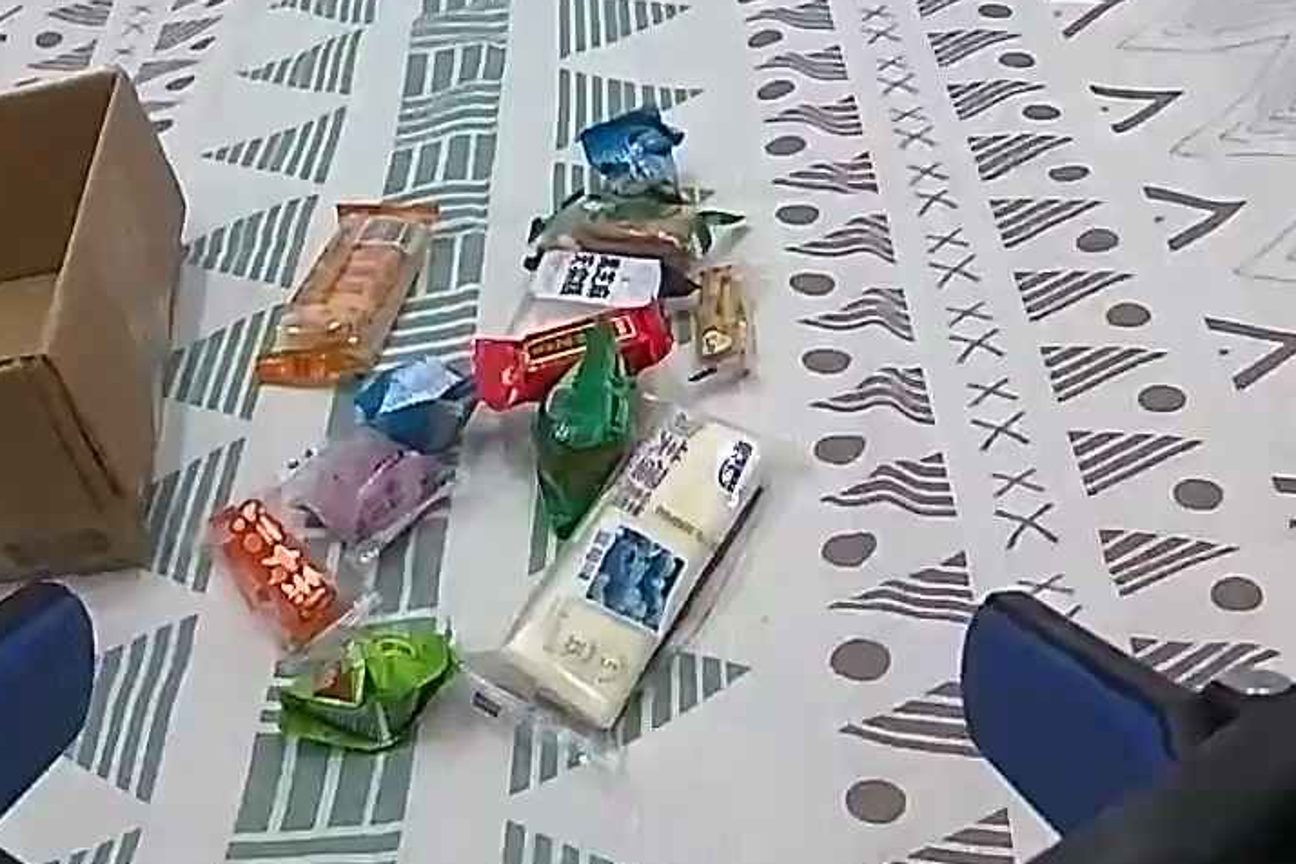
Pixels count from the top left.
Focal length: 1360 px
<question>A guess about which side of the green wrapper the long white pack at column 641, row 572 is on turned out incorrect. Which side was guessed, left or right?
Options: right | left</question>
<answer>left</answer>
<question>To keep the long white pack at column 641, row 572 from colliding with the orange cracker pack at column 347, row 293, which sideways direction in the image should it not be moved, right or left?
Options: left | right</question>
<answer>left</answer>
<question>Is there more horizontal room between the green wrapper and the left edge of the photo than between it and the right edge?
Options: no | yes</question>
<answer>no</answer>
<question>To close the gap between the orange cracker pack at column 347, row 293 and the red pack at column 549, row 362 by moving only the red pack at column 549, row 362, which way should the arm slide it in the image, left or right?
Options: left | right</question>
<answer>left</answer>
